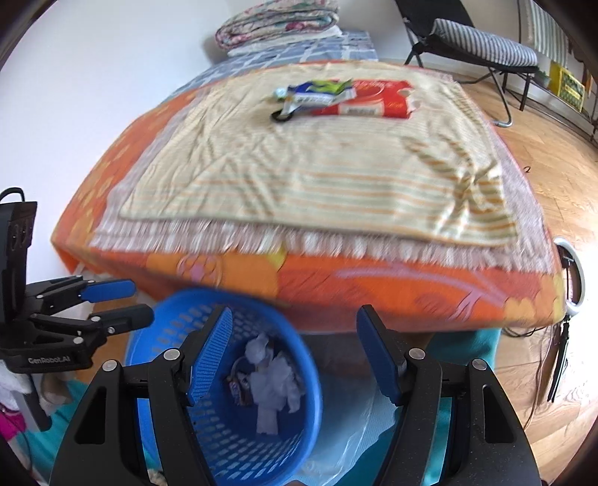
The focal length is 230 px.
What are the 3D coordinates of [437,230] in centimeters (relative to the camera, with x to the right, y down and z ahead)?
(11.9, -1.5, 16.5)

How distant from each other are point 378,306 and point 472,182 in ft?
0.520

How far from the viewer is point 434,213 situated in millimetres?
173

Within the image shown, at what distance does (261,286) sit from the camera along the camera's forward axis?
18.1 centimetres

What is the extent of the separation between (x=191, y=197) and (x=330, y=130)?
18.5 cm

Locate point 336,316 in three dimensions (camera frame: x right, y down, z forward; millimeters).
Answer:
(34, 55, 180)

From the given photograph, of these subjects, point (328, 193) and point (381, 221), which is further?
point (328, 193)

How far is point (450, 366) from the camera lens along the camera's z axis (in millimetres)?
64

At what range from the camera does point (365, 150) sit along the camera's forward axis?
22.5 cm

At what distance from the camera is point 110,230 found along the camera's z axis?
27.8 centimetres

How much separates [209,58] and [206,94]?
108.0cm

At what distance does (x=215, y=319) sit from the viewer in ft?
0.319

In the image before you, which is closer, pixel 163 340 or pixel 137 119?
pixel 163 340

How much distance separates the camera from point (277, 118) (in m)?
0.285

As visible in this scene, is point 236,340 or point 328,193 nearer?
point 328,193

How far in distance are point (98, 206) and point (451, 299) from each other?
59.8 centimetres

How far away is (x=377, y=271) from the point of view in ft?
0.548

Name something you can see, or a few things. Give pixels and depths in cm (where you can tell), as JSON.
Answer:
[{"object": "blue mesh basket", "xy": [186, 329]}, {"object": "folded quilt", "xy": [276, 22]}, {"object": "bed", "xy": [373, 283], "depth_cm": 16.3}, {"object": "wooden floor", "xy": [552, 157]}, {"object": "striped lounger", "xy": [482, 40]}]
